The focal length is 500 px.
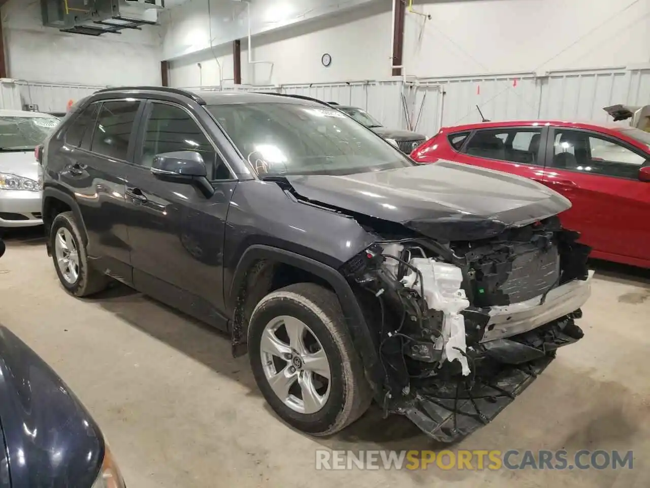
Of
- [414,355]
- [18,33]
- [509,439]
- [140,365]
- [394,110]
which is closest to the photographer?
[414,355]

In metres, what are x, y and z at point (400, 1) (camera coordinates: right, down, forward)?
(1.60, -5.11, 10.55)

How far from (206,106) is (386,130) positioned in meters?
6.48

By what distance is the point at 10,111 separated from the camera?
7.62 metres

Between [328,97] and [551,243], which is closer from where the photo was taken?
[551,243]

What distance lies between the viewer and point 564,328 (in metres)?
2.81

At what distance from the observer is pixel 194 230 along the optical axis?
9.29 feet

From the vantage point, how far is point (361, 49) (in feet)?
39.0

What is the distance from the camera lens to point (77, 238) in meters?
3.96

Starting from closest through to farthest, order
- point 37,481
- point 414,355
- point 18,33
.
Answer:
1. point 37,481
2. point 414,355
3. point 18,33

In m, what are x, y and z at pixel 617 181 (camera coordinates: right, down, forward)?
(2.81, -0.60, 4.82)

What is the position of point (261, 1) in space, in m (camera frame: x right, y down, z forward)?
(-1.80, -6.90, 14.28)

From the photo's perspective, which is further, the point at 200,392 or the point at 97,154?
the point at 97,154

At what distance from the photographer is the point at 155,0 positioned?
512 inches

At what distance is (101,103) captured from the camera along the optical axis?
3857 mm

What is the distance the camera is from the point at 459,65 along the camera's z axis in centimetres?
1002

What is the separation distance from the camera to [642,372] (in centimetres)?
328

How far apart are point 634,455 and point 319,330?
1711 mm

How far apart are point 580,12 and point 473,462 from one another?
842cm

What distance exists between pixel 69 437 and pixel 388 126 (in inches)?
401

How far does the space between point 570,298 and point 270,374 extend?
5.33ft

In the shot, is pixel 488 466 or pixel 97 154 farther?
pixel 97 154

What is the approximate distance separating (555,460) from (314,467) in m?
1.18
